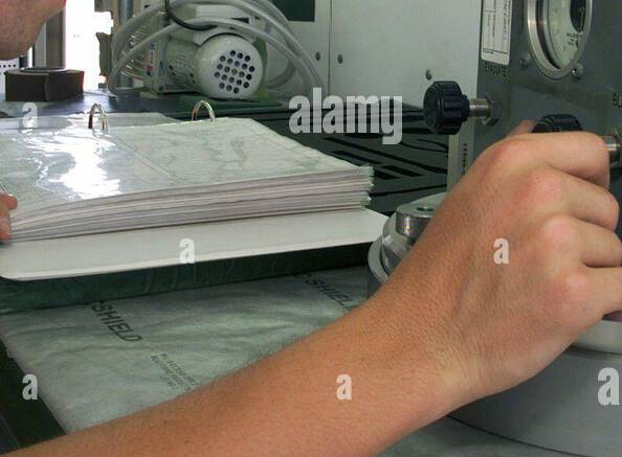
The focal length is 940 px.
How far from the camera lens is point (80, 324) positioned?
0.78m

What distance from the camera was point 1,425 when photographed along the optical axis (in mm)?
874

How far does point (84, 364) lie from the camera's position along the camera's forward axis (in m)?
0.70

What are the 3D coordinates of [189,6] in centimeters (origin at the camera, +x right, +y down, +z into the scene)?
(-25, -45, 191)

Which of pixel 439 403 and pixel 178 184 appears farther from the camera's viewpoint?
pixel 178 184

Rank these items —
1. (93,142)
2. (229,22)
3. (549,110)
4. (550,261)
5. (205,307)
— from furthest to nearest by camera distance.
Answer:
(229,22)
(93,142)
(205,307)
(549,110)
(550,261)

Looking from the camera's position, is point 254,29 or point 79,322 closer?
point 79,322

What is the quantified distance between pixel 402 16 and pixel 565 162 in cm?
131

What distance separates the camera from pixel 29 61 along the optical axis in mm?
3896

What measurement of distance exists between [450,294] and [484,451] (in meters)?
0.11

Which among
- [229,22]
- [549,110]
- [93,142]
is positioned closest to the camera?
[549,110]

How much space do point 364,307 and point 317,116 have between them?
999mm

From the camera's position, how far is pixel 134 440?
518 mm

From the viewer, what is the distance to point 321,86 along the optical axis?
2037mm

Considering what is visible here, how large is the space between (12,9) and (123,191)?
0.59ft

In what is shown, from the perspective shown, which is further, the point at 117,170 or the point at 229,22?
the point at 229,22

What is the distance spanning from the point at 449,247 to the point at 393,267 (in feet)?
0.50

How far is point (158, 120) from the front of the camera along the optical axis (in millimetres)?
1537

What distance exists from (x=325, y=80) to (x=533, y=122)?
1.45 meters

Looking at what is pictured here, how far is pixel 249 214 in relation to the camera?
2.95ft

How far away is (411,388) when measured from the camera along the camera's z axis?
530mm

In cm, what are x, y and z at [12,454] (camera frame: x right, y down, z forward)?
(-16, 12, 53)

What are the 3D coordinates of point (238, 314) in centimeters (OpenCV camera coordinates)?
(-6, 7, 82)
